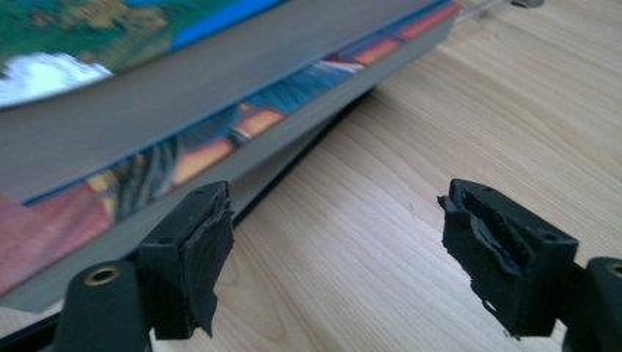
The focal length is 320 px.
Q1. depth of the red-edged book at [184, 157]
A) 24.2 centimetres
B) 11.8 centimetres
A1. B)

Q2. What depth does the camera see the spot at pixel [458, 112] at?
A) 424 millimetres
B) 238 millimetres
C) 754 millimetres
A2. B)

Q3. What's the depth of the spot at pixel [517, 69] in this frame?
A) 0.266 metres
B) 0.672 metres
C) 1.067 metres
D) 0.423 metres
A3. A)

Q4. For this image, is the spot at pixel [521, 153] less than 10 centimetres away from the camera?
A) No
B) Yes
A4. A)

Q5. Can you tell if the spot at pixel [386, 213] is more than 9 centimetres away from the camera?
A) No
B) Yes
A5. B)

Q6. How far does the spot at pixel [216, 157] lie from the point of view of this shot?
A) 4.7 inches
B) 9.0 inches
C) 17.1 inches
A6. A)

